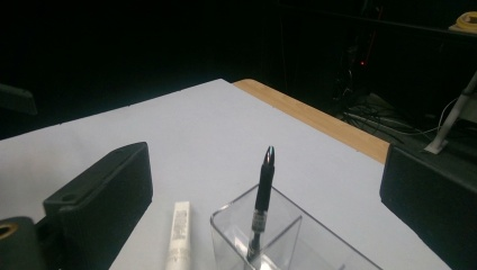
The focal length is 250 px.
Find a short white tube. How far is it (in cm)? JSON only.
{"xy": [179, 244], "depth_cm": 24.9}
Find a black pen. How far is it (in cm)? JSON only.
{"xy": [262, 201], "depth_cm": 20.5}
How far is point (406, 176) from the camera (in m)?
0.078
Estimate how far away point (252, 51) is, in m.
1.358
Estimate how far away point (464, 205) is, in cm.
6.2
